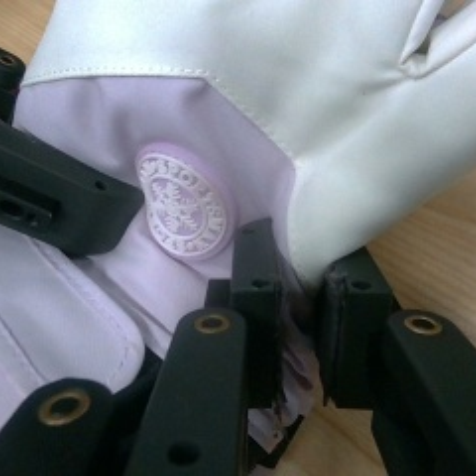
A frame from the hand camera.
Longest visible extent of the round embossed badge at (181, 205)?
Roughly 2.7cm
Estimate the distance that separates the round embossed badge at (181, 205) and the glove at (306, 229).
Roughly 2.7cm
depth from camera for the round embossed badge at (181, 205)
Roughly 9.3cm
